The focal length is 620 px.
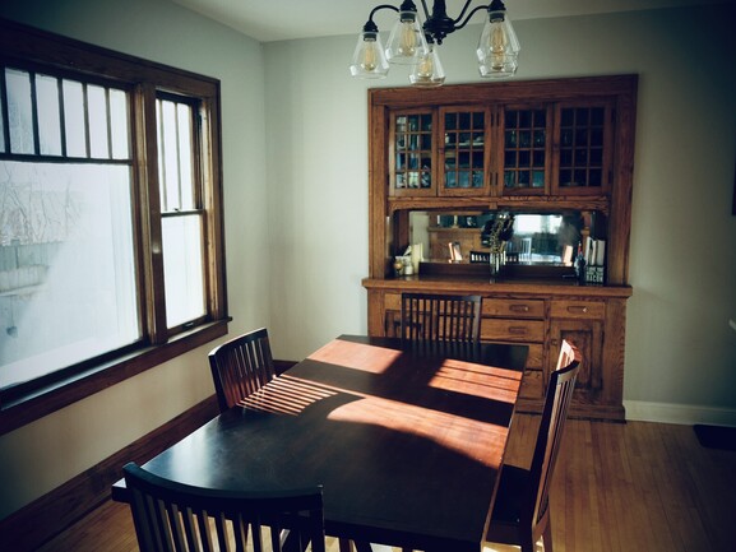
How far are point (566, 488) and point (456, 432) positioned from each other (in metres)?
1.56

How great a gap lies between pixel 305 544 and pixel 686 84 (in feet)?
12.8

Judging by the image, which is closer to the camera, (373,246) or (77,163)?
(77,163)

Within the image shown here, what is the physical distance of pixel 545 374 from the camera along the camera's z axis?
4245 mm

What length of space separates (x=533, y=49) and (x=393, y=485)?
3447 millimetres

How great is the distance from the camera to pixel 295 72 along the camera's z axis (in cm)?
475

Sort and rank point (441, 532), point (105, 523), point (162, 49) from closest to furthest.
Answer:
point (441, 532)
point (105, 523)
point (162, 49)

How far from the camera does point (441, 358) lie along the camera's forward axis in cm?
289

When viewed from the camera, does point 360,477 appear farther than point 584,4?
No

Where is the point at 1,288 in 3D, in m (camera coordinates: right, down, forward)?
(-1.60, 0.06, 2.71)

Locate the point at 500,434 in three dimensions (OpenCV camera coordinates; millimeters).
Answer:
(438, 521, 2032)

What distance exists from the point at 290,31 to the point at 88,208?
6.93ft

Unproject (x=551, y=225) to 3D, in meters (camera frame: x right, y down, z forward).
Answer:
(1.38, -0.38, 4.63)

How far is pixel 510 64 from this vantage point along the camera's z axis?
7.19ft

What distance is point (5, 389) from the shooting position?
8.87 feet

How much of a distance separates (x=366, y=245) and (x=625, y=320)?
1.92 meters

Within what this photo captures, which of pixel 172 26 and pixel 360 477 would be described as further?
pixel 172 26

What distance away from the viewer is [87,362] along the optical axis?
316cm

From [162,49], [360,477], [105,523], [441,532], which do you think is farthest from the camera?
[162,49]

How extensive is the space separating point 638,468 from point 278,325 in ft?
9.25

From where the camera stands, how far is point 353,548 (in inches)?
103

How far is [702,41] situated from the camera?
394cm

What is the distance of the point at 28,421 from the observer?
273 cm
